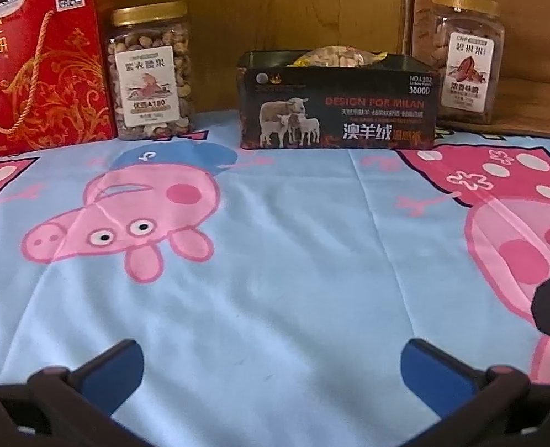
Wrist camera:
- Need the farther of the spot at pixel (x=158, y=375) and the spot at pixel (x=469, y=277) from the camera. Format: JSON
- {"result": "spot at pixel (x=469, y=277)"}
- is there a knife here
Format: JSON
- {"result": false}
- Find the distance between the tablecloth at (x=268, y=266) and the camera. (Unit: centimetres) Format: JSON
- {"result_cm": 25.8}
